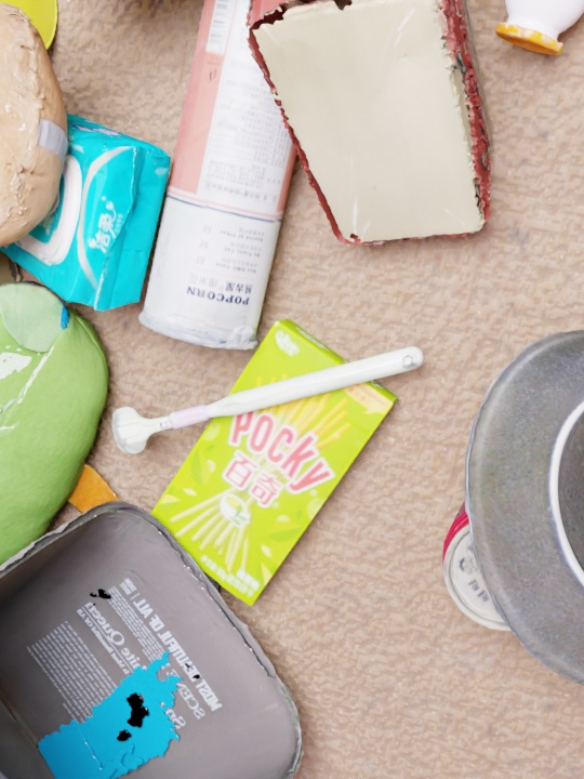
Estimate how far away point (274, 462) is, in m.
0.586
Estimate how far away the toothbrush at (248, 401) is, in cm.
57.1
